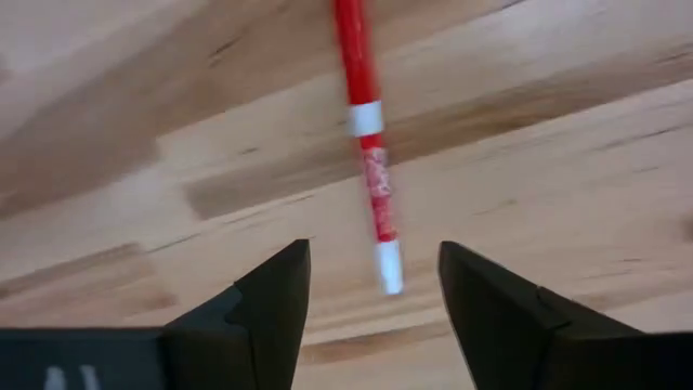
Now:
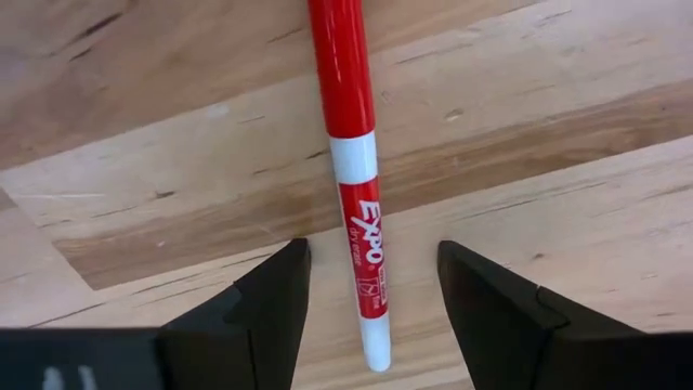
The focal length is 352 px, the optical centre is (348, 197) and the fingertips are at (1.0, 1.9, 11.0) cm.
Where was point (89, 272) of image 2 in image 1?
[198, 208]
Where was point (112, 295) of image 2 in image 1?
[211, 225]
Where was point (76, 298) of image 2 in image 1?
[188, 226]
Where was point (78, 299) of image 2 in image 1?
[189, 227]
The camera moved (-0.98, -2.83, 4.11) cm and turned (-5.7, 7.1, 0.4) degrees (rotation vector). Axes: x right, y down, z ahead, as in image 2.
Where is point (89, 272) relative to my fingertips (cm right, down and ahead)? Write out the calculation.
Match in image 1: (198, 208)
Lens distortion: small
Corrected for the turn = (198, 208) rotated by (5.7, -7.1, -0.4) degrees = (143, 174)
Shift in y = 174 - 272 = -98 px
Pixels from centre = 174 - 197 = -23 px
Depth = (focal length × move down - pixels from centre × move ahead) / shift = (352 × (-2.83) - (-23) × 4.11) / (-98) = (-996.16 - (-94.53)) / (-98) = -901.63 / (-98) = 9.2 cm
Right of the camera = (x - centre x) × depth / focal length = (89 - 348) × 9.2 / 352 = -6.8 cm
Down from the camera = (y - centre y) × depth / focal length = (272 - 197) × 9.2 / 352 = 2.0 cm
From the fingertips = (right, down, depth) - fingertips = (-6.8, 2.0, 9.2) - (1.0, 1.9, 11.0) = (-7.8, 0.1, -1.8) cm
Between the fingers? no
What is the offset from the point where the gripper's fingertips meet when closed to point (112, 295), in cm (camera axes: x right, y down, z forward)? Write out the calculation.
Match in image 1: (211, 225)
Lens distortion: small
Corrected for the turn = (211, 225) rotated by (5.7, -7.1, -0.4) degrees = (159, 192)
Shift in y = 192 - 295 = -103 px
Pixels from centre = 192 - 197 = -5 px
Depth = (focal length × move down - pixels from centre × move ahead) / shift = (352 × (-2.83) - (-5) × 4.11) / (-103) = (-996.16 - (-20.55)) / (-103) = -975.61 / (-103) = 9.5 cm
Right of the camera ≈ -6.5 cm
Down from the camera ≈ 2.7 cm
From the fingertips = (right, down, depth) - fingertips = (-6.5, 2.7, 9.5) - (1.0, 1.9, 11.0) = (-7.5, 0.8, -1.5) cm
Between the fingers? no
